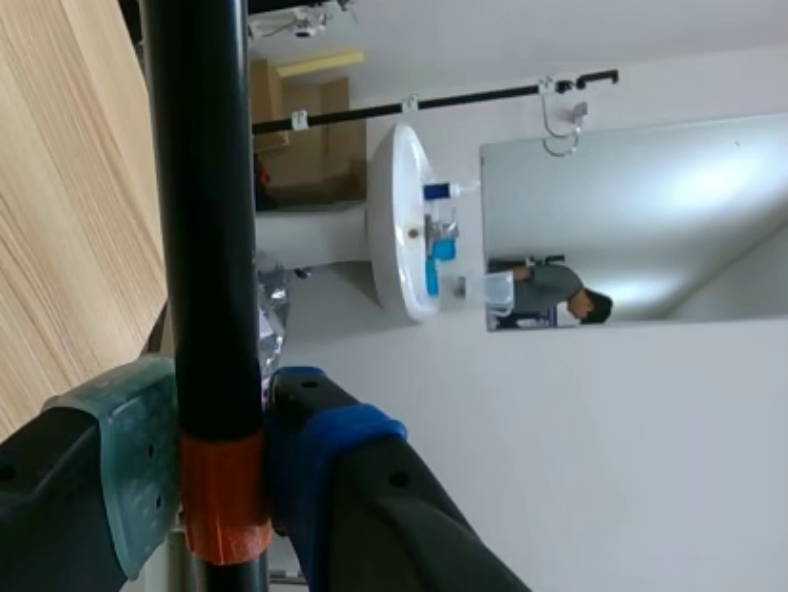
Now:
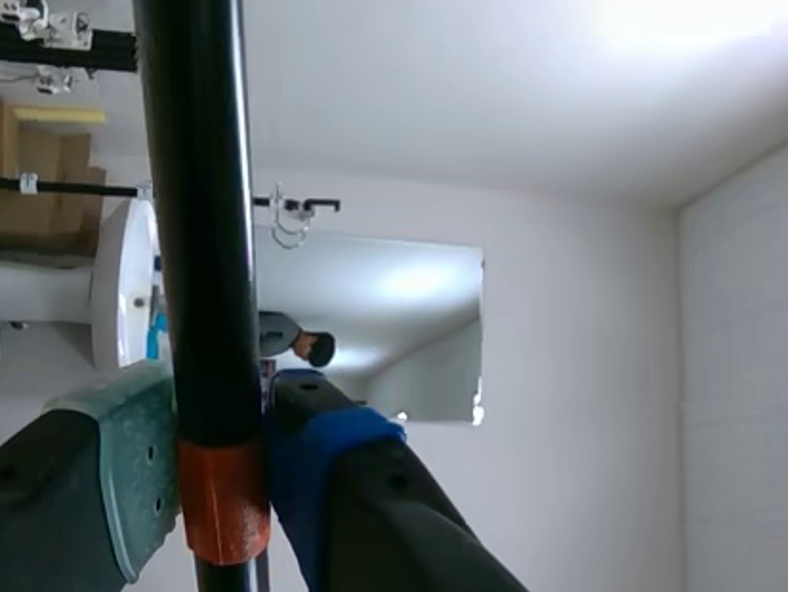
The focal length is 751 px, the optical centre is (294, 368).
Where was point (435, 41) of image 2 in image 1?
out of view
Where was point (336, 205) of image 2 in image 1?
[614, 77]
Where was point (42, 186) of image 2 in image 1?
[312, 120]
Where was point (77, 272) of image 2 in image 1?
[352, 211]
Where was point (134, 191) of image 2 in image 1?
[399, 108]
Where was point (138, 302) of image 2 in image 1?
[412, 233]
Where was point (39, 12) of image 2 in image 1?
out of view
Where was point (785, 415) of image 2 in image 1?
out of view
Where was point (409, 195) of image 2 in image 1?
[696, 70]
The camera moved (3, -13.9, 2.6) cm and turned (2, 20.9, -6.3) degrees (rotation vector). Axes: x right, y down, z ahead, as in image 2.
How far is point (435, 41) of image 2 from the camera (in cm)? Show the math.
Match in image 1: out of view, so can't triangulate
Depth ≈ 175.8 cm
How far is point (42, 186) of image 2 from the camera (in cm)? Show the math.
Match in image 1: (312, 120)
Lens distortion: small
Without the rotation = (312, 120) rotated by (-2, -20.9, 6.3) degrees = (58, 125)
Shift in y = 125 − 186 = -61 px
Pixels from centre = 125 − 368 = -243 px
Depth = (focal length × move down − pixels from centre × move ahead) / shift = (751 × (-13.9) − (-243) × 2.6) / (-61) = (-10438.9 − (-631.8)) / (-61) = -9807.1 / (-61) = 160.8 cm
